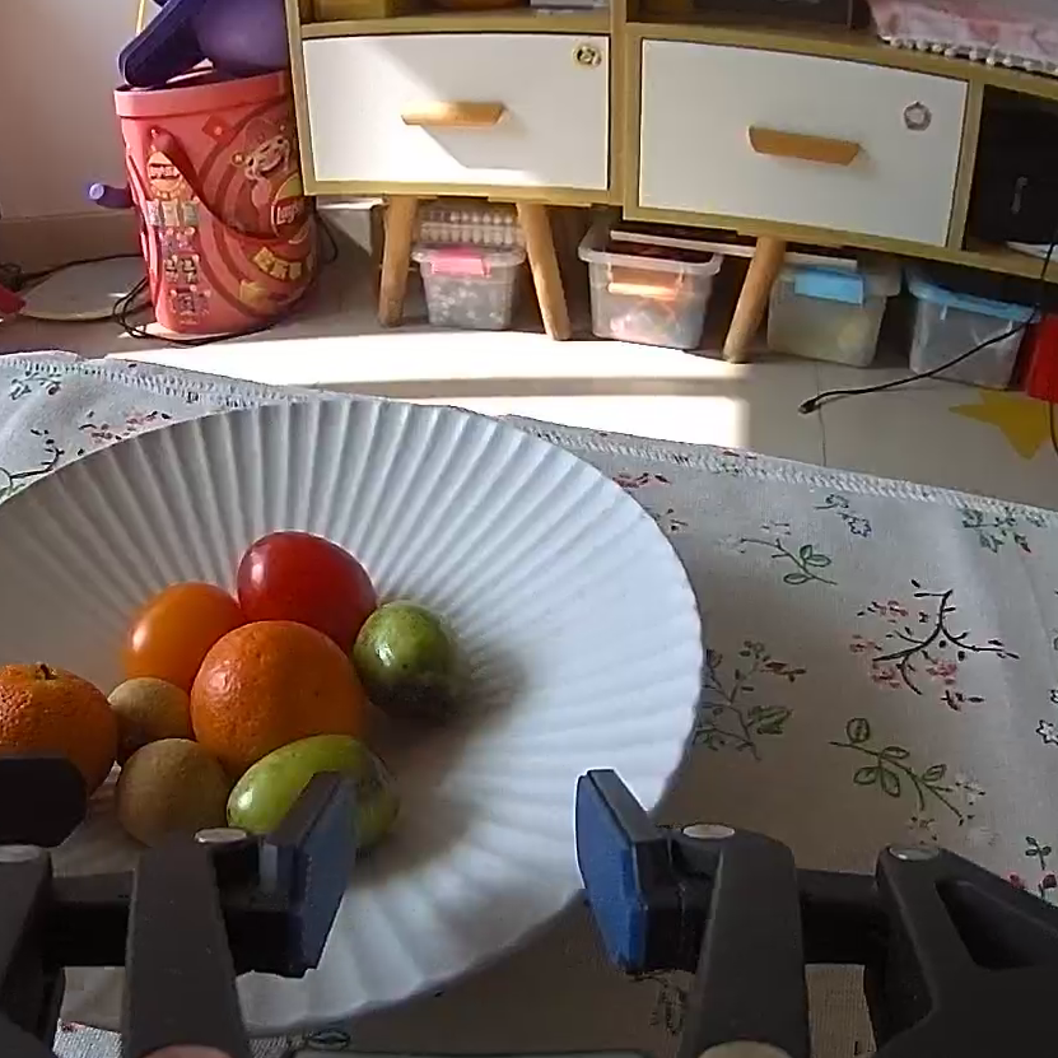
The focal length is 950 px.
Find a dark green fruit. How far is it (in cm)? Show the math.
Position in the image: (405, 657)
Edges: (359, 634), (464, 687)
Span in the image = √((464 − 359)² + (687 − 634)²) = 118 px
Real span ≈ 2.7 cm
Distance = focal length × real span / span in the image = 950 × 2.7 / 118 = 21.7 cm
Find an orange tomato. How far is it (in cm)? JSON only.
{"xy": [182, 632], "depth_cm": 22.9}
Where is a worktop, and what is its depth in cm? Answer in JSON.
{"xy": [1045, 676], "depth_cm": 25.0}
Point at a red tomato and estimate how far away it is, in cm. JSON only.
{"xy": [303, 574], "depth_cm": 23.2}
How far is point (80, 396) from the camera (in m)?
0.373
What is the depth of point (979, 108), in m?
0.800
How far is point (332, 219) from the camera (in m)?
1.343
